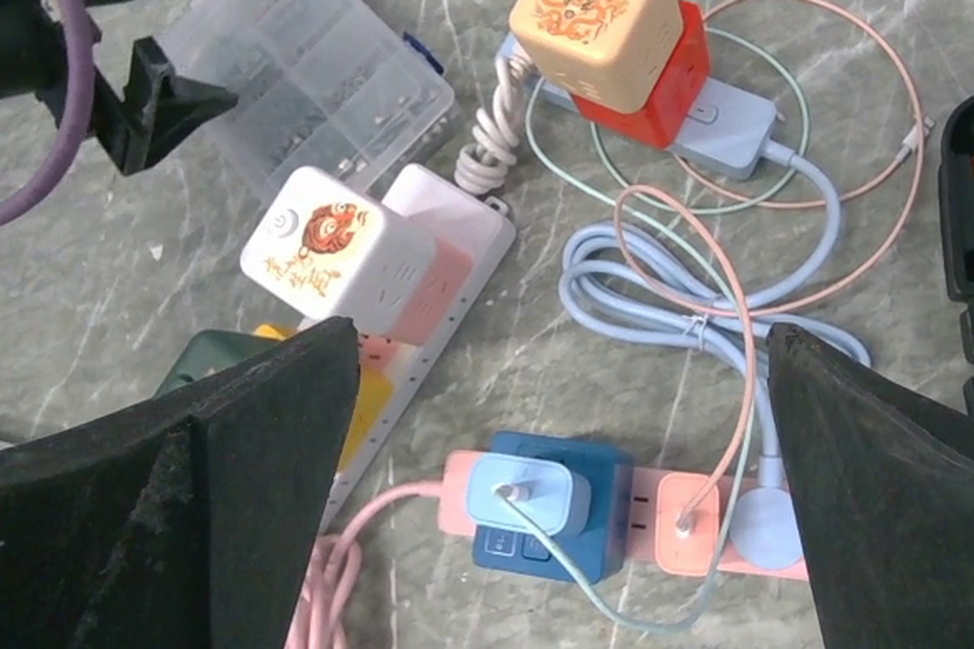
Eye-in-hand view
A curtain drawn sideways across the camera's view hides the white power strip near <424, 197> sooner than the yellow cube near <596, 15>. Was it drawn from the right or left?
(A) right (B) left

B

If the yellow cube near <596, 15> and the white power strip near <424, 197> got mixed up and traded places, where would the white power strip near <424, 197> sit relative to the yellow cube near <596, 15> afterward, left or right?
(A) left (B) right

B

